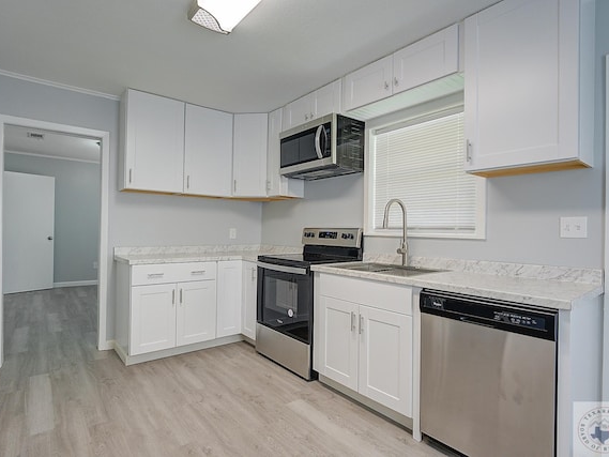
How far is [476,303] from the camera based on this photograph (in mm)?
1653

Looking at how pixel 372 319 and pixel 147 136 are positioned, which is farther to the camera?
pixel 147 136

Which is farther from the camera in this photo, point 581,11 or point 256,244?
point 256,244

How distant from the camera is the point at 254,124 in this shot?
370 centimetres

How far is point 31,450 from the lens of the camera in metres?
1.74

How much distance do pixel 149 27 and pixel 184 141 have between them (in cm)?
135

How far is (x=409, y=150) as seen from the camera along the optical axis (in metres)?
2.70

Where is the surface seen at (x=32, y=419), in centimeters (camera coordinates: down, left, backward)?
(112, 160, -202)

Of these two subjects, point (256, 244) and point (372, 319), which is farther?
point (256, 244)

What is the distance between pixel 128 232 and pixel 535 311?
325cm

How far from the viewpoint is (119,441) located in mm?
1849

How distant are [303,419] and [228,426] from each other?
1.45 feet

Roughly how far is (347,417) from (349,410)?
0.30 ft

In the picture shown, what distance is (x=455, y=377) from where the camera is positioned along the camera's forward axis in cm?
174

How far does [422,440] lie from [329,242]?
167cm

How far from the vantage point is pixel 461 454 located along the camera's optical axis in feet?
5.94

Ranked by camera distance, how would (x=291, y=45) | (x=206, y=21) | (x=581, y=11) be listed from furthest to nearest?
1. (x=291, y=45)
2. (x=206, y=21)
3. (x=581, y=11)

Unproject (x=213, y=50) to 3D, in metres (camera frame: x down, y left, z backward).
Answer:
(-1.23, 0.63, -2.43)

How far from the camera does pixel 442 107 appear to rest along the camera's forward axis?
2.43m

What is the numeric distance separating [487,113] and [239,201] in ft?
9.24

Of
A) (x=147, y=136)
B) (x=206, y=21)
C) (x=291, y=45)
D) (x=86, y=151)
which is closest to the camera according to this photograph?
(x=206, y=21)

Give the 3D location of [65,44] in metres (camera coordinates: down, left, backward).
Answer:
(-1.25, 1.62, -2.34)

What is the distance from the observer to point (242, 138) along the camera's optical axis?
146 inches
